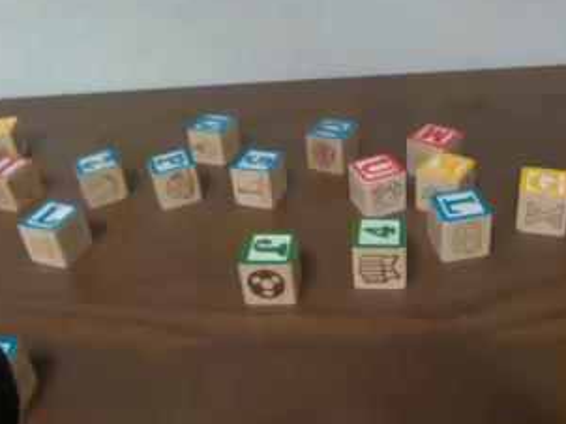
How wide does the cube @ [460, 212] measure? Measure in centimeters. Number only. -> 3.7
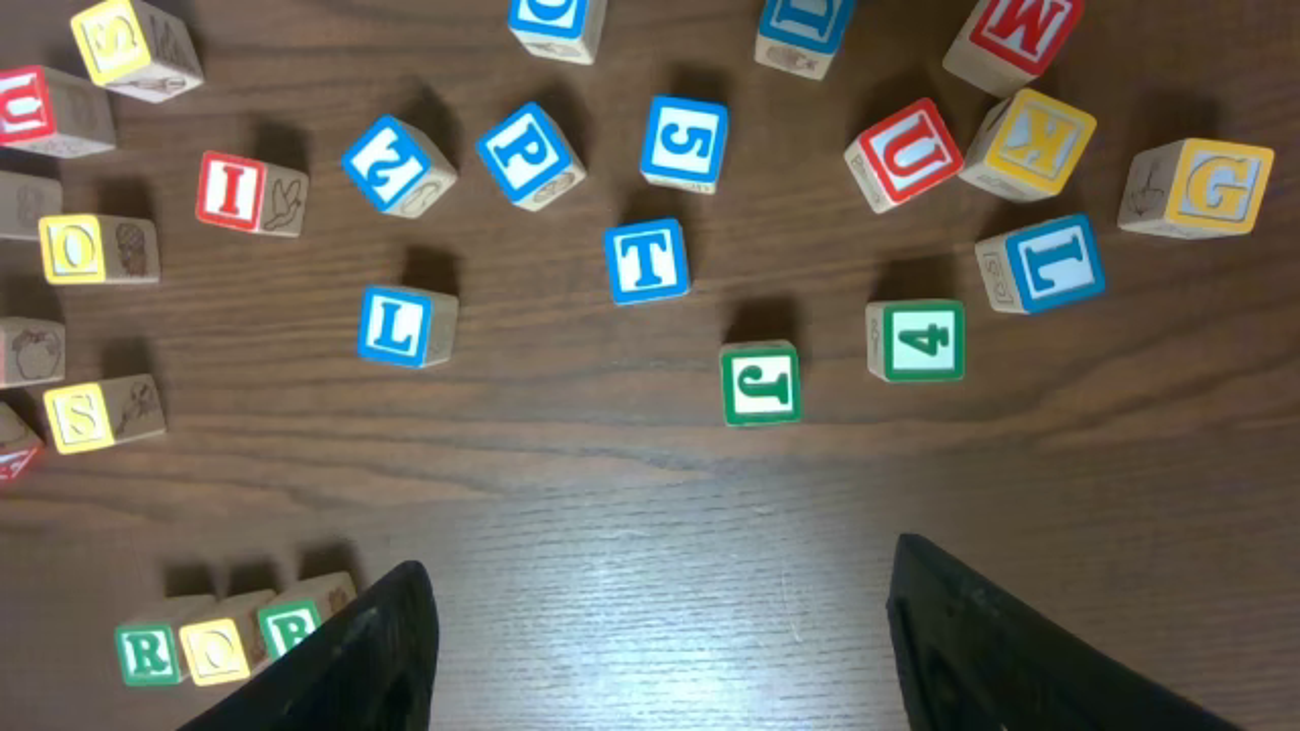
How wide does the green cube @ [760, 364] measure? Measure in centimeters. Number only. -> 2.9
